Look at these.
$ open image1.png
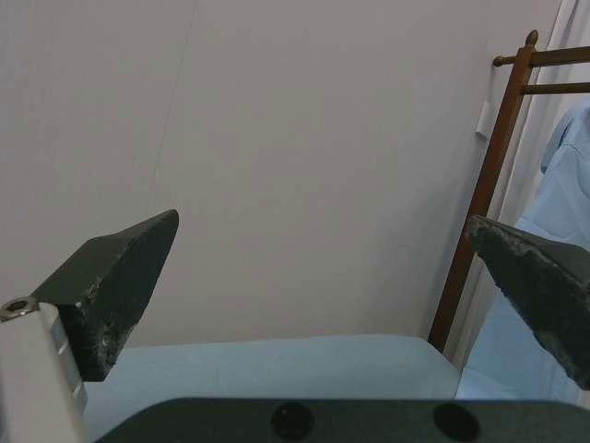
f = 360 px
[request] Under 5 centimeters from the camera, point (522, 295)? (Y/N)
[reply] N
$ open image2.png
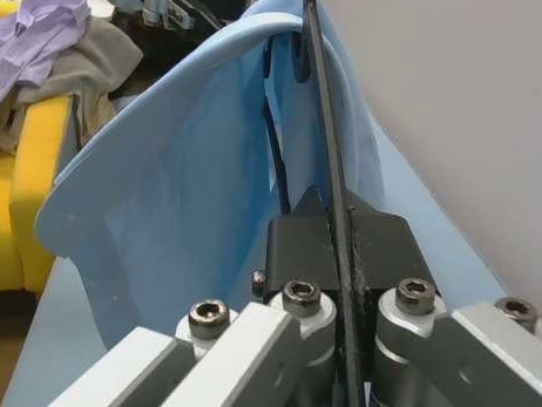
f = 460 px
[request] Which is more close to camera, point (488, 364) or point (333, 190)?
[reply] point (488, 364)
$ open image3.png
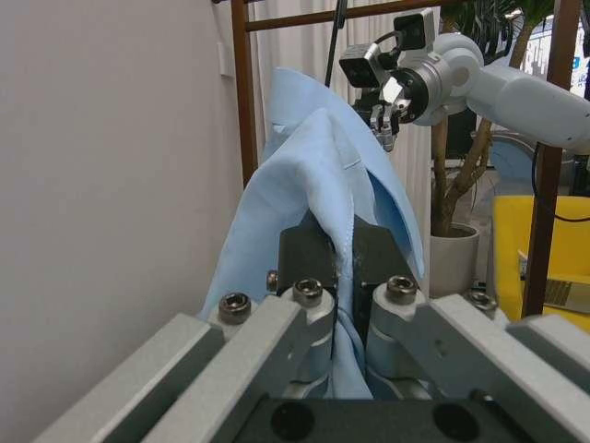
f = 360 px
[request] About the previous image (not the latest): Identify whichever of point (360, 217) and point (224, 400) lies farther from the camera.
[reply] point (360, 217)
